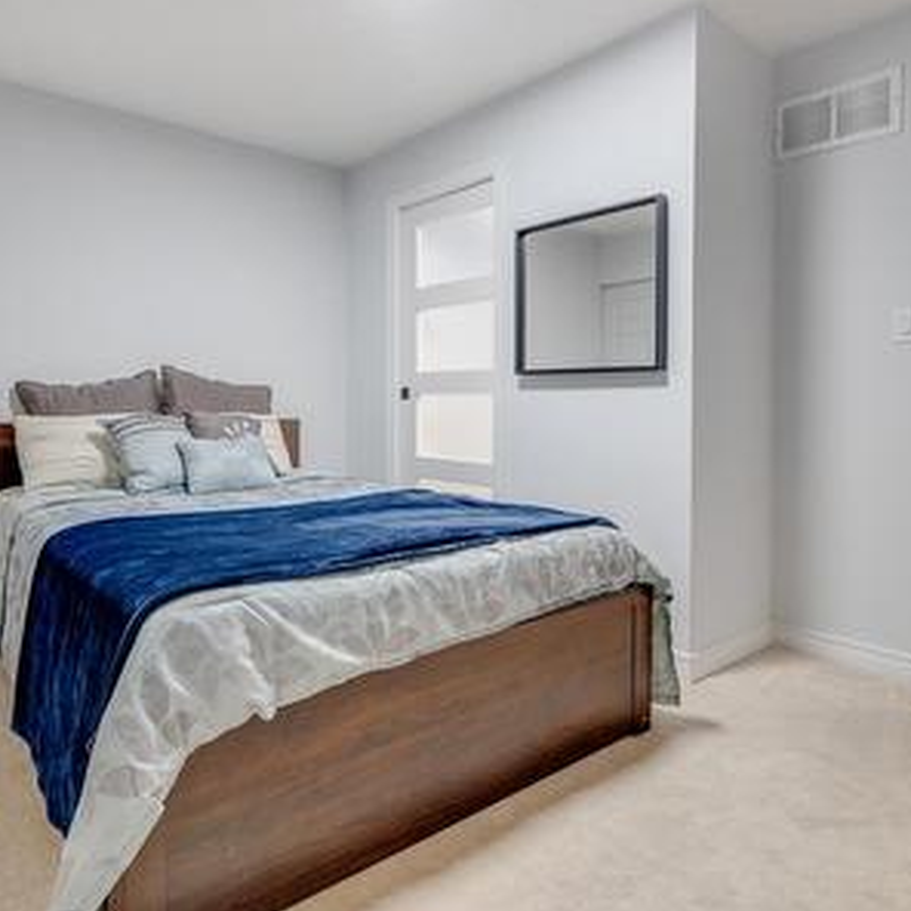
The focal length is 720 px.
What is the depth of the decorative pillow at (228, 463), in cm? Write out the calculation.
Endpoints: (182, 466), (273, 461)
Actual size ≈ 36.3 cm
Size in pixels = √((273 − 182)² + (466 − 461)²) = 91 px
Depth = focal length × actual size ÷ size in pixels = 720 × 36.3 ÷ 91 = 287.2 cm
